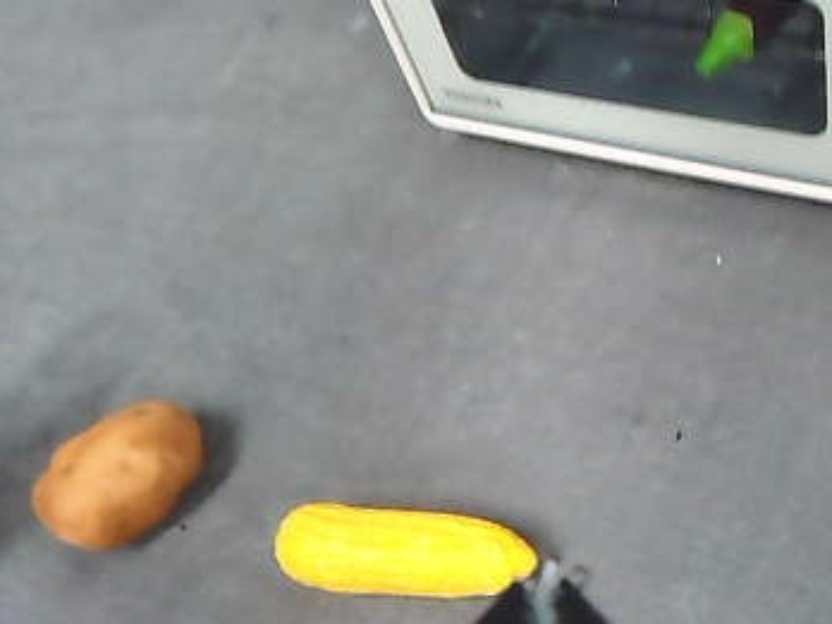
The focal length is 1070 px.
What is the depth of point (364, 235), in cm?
68.5
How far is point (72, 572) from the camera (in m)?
0.602
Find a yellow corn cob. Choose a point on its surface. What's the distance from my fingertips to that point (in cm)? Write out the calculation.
Where the fingertips would meet: pixel (544, 606), depth ~ 13.4 cm
Yellow corn cob: pixel (331, 546), depth ~ 52.7 cm
Forward = object depth - fingertip depth = 52.7 - 13.4 = 39.3 cm
Right of the fingertips ~ -10.5 cm
Down from the fingertips ~ 4.7 cm
Distance = sqrt(forward**2 + right**2 + down**2) = sqrt(39.3**2 + (-10.5)**2 + 4.7**2) = 40.9 cm
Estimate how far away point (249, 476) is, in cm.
60.8
